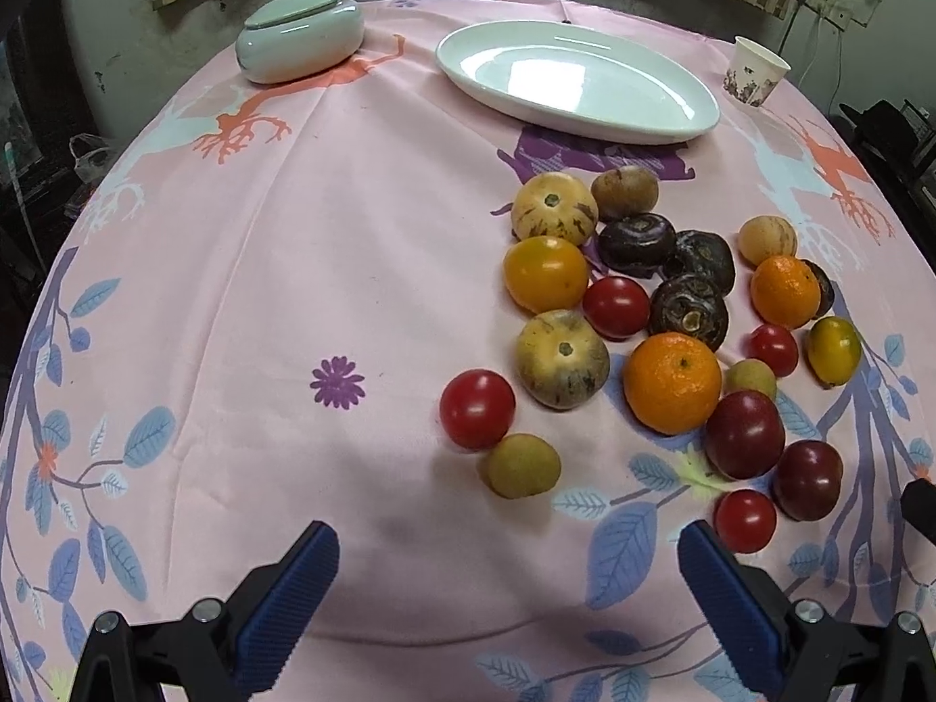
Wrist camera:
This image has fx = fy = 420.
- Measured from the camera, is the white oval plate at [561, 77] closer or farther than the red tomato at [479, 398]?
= farther
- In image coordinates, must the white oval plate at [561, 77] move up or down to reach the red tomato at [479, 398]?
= down
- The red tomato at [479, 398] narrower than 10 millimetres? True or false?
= false
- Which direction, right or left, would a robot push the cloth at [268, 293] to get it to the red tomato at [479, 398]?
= right
